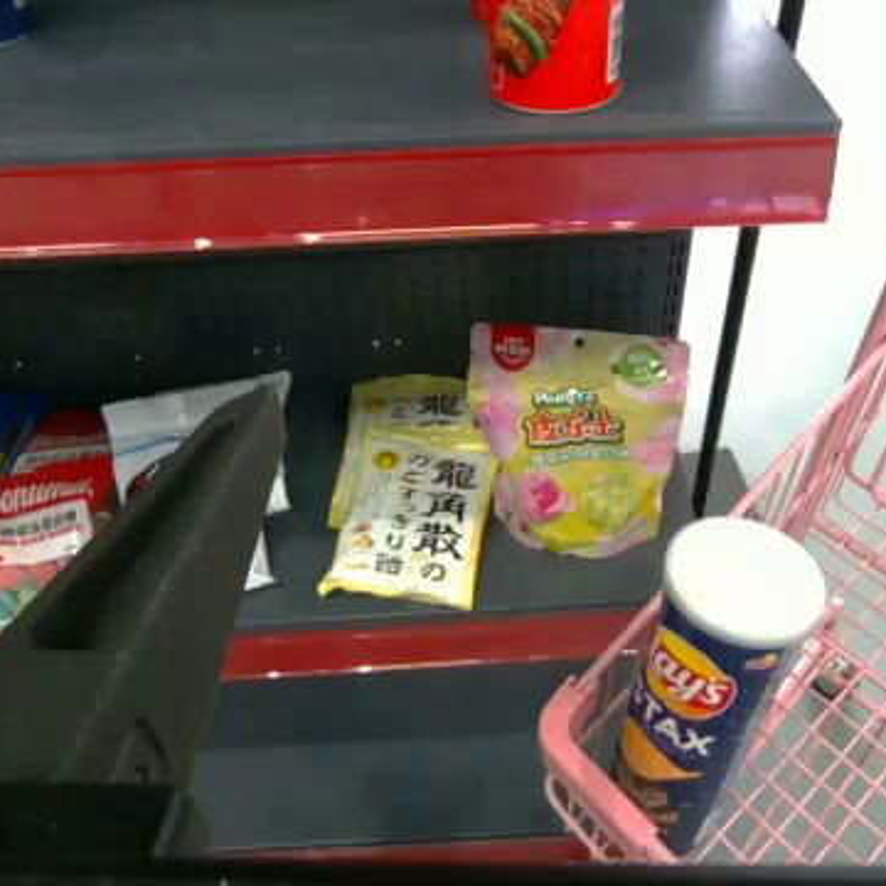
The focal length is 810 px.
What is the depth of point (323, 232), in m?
0.382
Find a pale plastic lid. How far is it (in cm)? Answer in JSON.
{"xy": [744, 579], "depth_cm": 32.7}
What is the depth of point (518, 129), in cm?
38.0
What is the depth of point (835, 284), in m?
2.021
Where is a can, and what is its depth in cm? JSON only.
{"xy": [564, 77], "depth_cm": 37.6}
